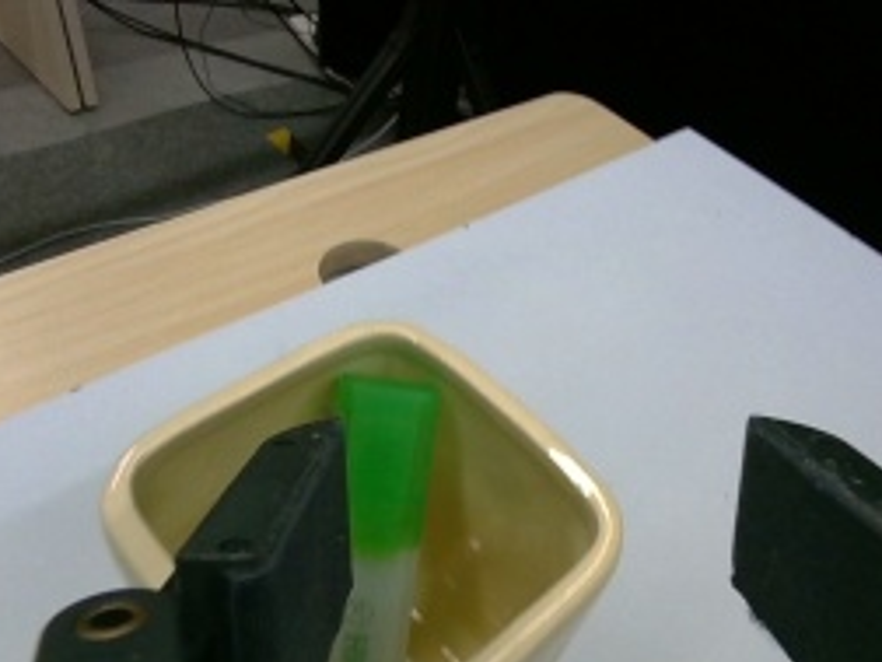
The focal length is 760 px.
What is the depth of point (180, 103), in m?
1.594
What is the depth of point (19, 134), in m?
1.433
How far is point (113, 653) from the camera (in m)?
0.061
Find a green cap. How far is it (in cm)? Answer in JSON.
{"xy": [386, 408], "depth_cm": 17.2}
